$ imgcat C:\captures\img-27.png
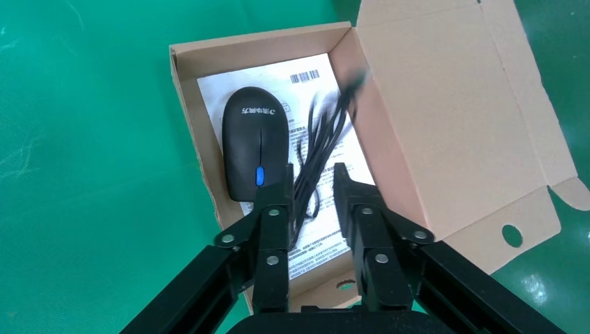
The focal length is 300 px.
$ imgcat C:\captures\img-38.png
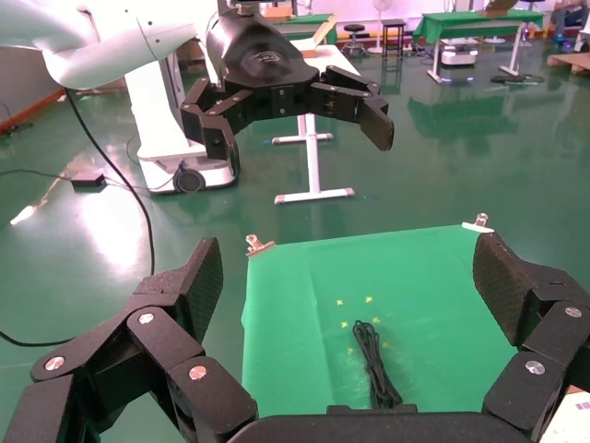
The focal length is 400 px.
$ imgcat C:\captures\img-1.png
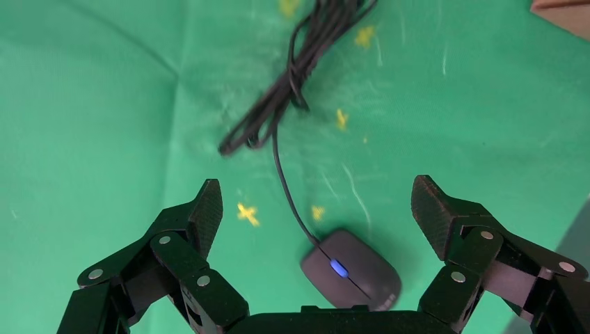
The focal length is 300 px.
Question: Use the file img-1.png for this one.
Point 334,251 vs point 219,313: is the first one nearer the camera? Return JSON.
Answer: {"result": false}

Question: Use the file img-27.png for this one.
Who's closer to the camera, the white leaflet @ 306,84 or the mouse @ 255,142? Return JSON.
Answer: {"result": "mouse"}

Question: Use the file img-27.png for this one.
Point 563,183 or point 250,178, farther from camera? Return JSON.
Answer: {"result": "point 563,183"}

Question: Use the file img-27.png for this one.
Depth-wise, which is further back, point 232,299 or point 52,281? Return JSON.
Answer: {"result": "point 52,281"}

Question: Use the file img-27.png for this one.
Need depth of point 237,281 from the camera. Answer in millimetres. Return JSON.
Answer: {"result_mm": 95}

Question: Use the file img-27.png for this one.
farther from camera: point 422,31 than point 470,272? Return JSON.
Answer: {"result": true}

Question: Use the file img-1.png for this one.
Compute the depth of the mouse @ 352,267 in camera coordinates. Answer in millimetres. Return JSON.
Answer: {"result_mm": 264}

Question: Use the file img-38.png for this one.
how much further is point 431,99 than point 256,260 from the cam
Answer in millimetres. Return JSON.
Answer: {"result_mm": 1342}

